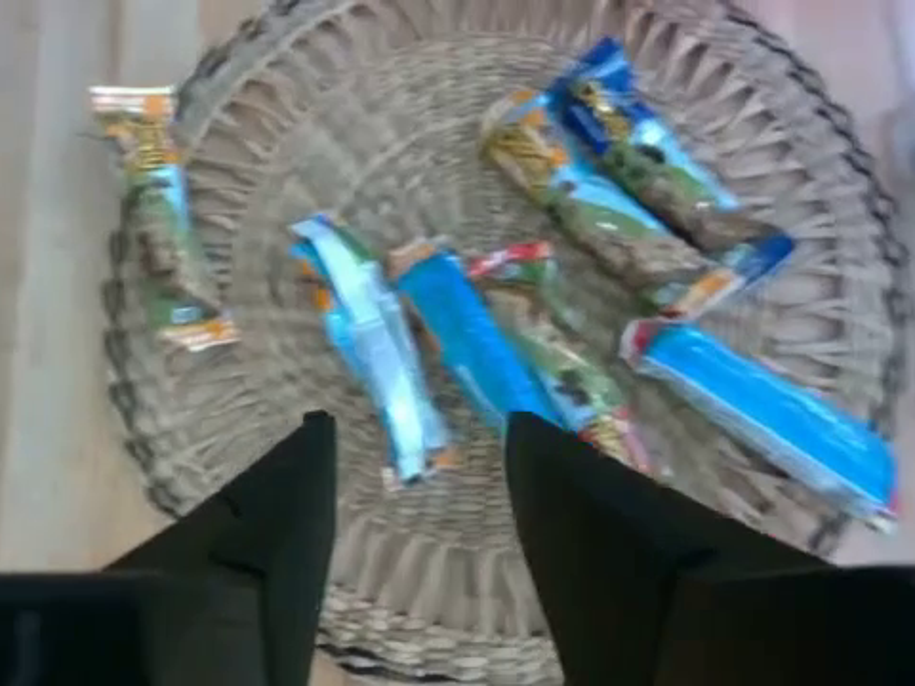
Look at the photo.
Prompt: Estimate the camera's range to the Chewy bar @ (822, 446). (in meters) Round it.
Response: Approximately 0.25 m.

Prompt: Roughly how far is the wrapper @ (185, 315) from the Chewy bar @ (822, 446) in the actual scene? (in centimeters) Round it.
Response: Estimated: 27 cm.

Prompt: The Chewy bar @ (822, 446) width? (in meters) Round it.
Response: I'd estimate 0.03 m.

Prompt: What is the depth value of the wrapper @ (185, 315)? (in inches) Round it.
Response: About 11 in from the camera.

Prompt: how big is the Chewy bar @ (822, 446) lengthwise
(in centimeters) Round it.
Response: around 12 cm

